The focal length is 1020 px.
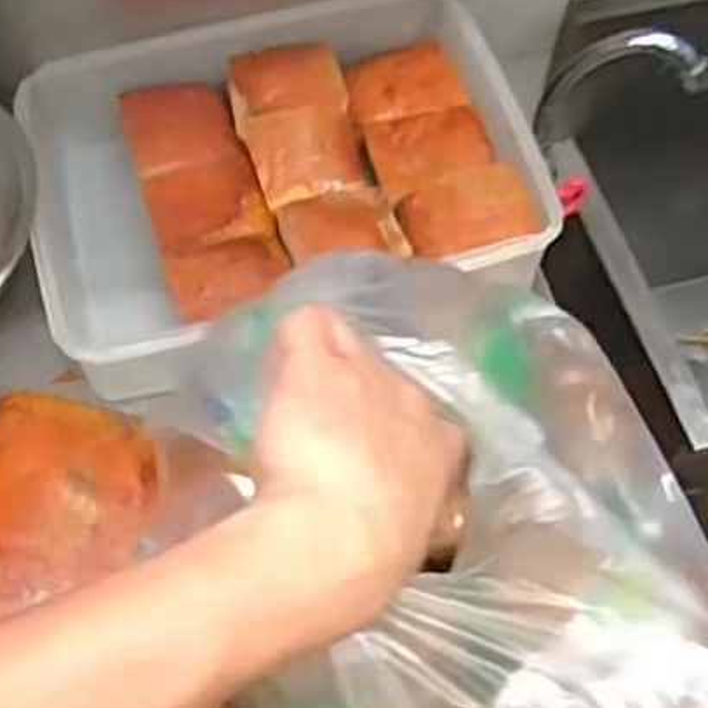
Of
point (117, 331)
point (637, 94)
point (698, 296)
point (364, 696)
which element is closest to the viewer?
point (364, 696)

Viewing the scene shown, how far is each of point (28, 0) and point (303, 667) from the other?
0.56 m

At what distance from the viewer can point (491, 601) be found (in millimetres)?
454

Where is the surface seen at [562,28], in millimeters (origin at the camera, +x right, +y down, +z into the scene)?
(181, -285, 908)

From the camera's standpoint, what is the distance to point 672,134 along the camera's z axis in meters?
1.02

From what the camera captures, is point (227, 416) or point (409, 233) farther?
point (409, 233)

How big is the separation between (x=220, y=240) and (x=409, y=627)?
1.162 feet

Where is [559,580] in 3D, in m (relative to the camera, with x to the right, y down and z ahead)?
(0.092, 0.102, 0.474)

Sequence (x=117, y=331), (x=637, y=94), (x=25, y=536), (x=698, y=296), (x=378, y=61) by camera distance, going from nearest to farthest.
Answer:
(x=25, y=536)
(x=117, y=331)
(x=378, y=61)
(x=637, y=94)
(x=698, y=296)

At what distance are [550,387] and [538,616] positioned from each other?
144 millimetres

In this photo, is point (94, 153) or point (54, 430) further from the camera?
point (94, 153)

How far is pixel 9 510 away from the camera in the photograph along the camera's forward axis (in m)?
0.56

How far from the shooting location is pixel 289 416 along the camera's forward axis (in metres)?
0.38

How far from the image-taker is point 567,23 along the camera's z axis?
0.90 metres

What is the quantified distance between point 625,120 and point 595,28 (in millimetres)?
139

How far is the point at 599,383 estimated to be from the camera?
0.56 metres

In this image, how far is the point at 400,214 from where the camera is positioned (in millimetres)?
735

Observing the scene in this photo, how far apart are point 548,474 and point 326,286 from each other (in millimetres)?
150

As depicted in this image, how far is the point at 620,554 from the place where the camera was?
1.450ft

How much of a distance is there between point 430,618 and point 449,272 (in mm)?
206

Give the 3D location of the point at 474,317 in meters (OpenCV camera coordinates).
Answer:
(0.066, -0.021, 0.575)

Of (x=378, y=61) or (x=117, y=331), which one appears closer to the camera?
(x=117, y=331)

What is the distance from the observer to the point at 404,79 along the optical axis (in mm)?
790
